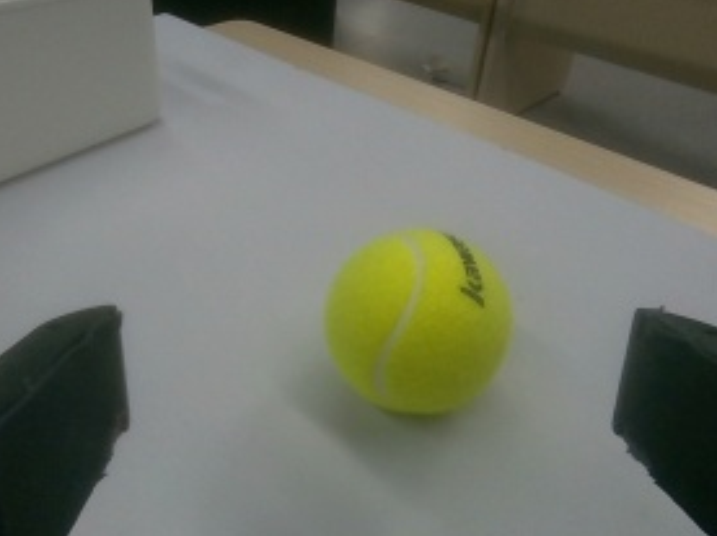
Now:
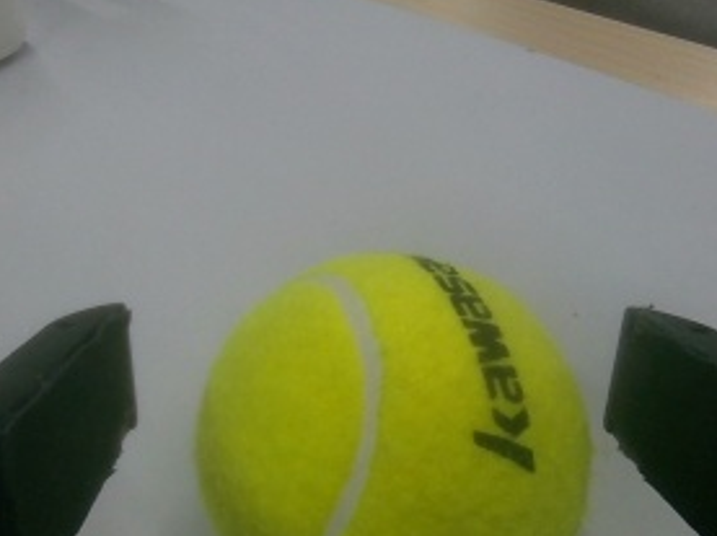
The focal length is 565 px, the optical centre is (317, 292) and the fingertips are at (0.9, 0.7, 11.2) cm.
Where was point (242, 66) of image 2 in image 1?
[310, 144]
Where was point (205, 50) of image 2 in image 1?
[285, 132]
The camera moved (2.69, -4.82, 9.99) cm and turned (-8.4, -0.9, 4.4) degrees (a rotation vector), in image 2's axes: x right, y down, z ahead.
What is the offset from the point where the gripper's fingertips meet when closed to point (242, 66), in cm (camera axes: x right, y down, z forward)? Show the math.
Same point in image 1: (310, 144)
Lens distortion: small
With the camera's turn undone = (310, 144) rotated by (8.4, 0.9, -4.4) degrees = (304, 52)
Disparity in x = 304 - 242 = 62 px
Pixels from centre = 304 - 317 = -13 px
Depth = (focal length * move right - pixels from centre * move ahead) / disparity = (565 * 2.69 - (-13) * 9.99) / 62 = (1519.85 - (-129.87)) / 62 = 1649.72 / 62 = 26.6 cm
Right of the camera = (x - centre x) * depth / focal length = (242 - 317) * 26.6 / 565 = -3.5 cm
Down from the camera = (y - centre y) * depth / focal length = (66 - 292) * 26.6 / 565 = -10.6 cm
Offset = (right, down, depth) - fingertips = (-3.5, -10.6, 26.6) - (0.9, 0.7, 11.2) = (-4.4, -11.3, 15.4) cm
Between the fingers? no
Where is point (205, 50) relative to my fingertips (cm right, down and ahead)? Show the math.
Same point in image 1: (285, 132)
Lens distortion: small
With the camera's turn undone = (285, 132) rotated by (8.4, 0.9, -4.4) degrees = (276, 41)
Disparity in x = 276 - 205 = 71 px
Pixels from centre = 276 - 317 = -41 px
Depth = (focal length * move right - pixels from centre * move ahead) / disparity = (565 * 2.69 - (-41) * 9.99) / 71 = (1519.85 - (-409.59)) / 71 = 1929.44 / 71 = 27.2 cm
Right of the camera = (x - centre x) * depth / focal length = (205 - 317) * 27.2 / 565 = -5.4 cm
Down from the camera = (y - centre y) * depth / focal length = (50 - 292) * 27.2 / 565 = -11.7 cm
Offset = (right, down, depth) - fingertips = (-5.4, -11.7, 27.2) - (0.9, 0.7, 11.2) = (-6.3, -12.4, 16.0) cm
Between the fingers? no
